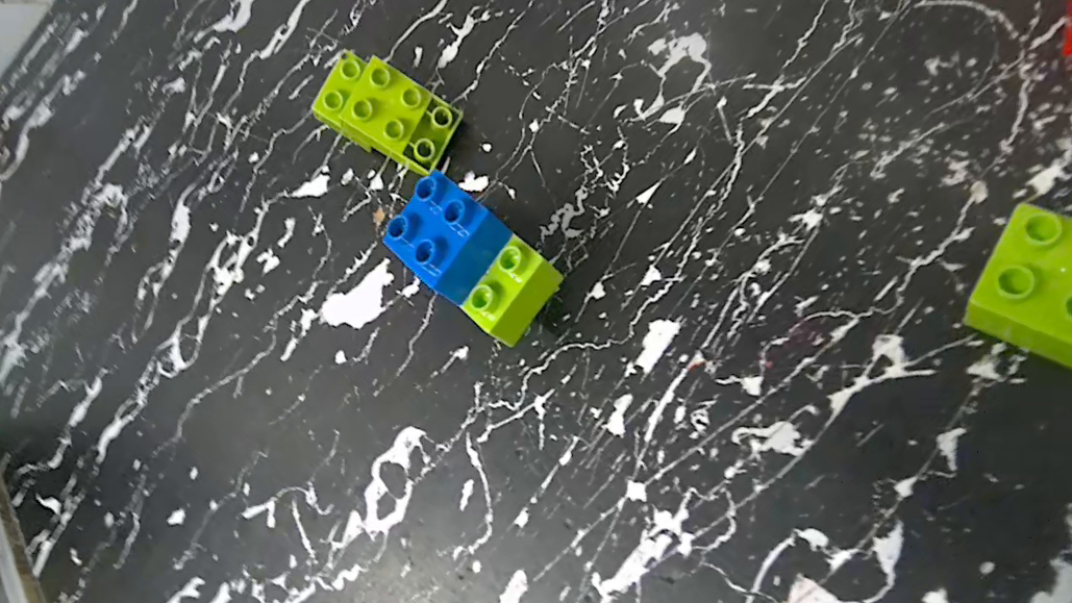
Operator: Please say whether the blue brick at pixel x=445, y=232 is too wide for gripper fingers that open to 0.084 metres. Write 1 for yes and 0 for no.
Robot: 0
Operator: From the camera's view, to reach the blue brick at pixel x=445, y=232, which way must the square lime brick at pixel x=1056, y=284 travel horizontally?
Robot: left
